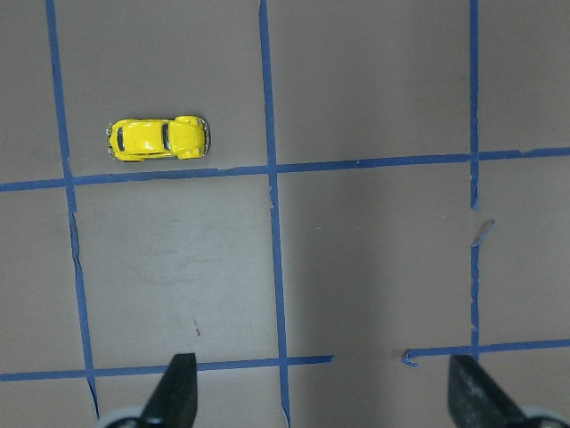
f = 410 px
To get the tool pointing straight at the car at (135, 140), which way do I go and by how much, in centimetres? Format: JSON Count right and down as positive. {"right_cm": -17.9, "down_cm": -10.6}
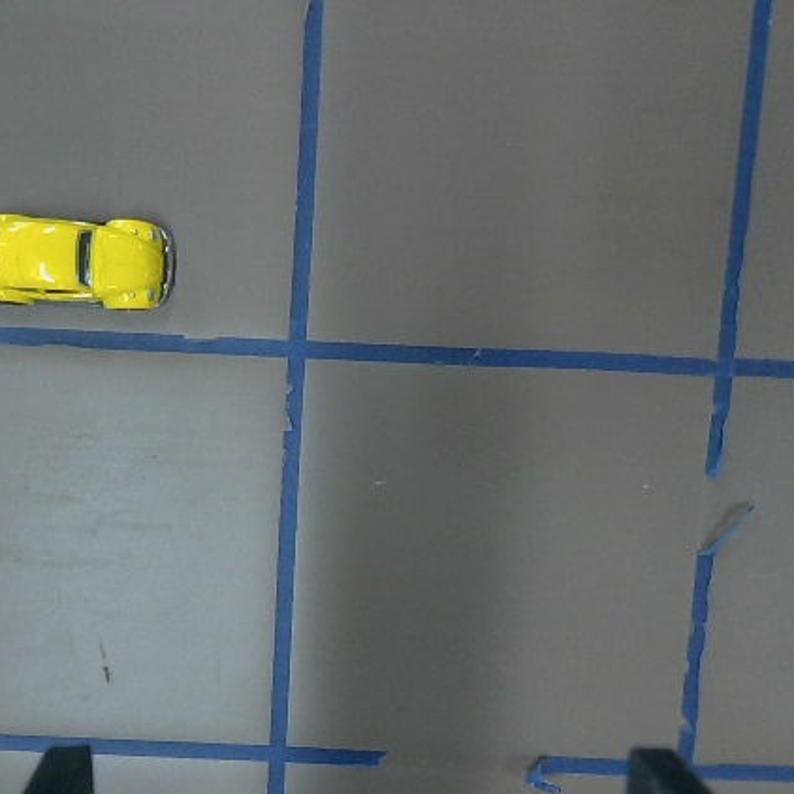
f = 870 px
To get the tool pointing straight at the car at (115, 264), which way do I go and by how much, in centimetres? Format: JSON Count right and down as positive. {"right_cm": -10.3, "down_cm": -12.2}
